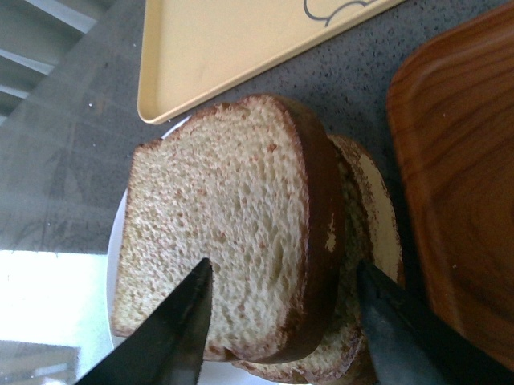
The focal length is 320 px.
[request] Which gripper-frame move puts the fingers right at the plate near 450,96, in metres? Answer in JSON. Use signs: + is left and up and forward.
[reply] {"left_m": -0.082, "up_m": 0.036, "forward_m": 0.076}
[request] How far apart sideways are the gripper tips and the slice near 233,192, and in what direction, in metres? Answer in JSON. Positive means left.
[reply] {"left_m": 0.017}
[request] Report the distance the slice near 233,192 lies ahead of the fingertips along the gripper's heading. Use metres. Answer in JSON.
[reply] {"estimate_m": 0.032}
